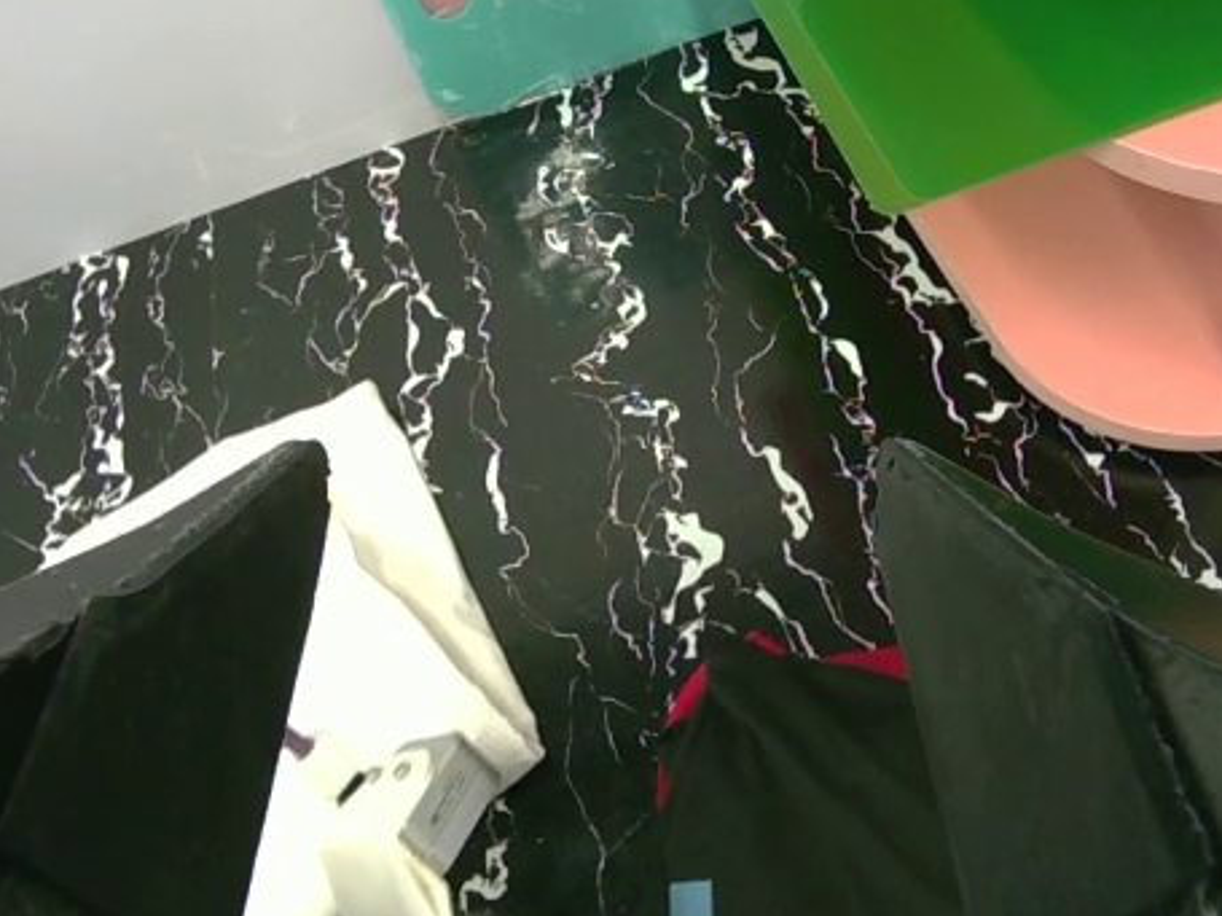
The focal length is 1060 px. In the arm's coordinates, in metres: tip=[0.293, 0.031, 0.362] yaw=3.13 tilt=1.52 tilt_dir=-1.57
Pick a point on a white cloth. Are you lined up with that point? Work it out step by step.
White cloth: at (406, 667)
Where the gripper would land if it went straight down: (821, 885)
Error right in the image: about -0.165 m
Error up in the image: about 0.086 m
Image right, in the arm's axes = (cos(yaw), sin(yaw)) = (cos(3.13), sin(3.13)) = (-1.000, 0.012)
Image up, in the arm's axes = (-sin(yaw), cos(yaw)) = (-0.012, -1.000)
Move = error right * image right + error up * image up = -0.165 * (-1.000, 0.012) + 0.086 * (-0.012, -1.000) = (0.164, -0.088) m
Target = tip + move = (0.293, 0.031) + (0.164, -0.088) = (0.457, -0.057) m
Length of the move = sqrt(0.164^2 + (-0.088)^2) = 0.186 m
Lined up (within 0.02 m)? 0.186 >= 0.02, so no
